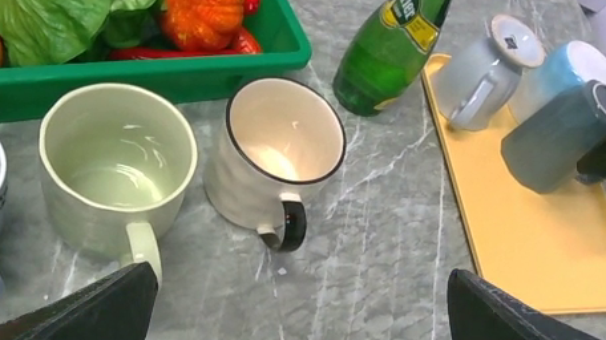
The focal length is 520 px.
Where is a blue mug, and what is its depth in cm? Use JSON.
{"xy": [574, 64], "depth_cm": 55.2}
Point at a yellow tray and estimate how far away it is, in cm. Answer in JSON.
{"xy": [553, 250], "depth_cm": 54.1}
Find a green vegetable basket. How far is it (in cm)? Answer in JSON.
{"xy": [4, 94], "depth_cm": 33.5}
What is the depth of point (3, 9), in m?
0.340
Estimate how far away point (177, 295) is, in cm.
36.5
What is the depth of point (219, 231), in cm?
40.0
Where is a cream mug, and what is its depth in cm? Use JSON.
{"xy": [116, 146], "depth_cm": 36.5}
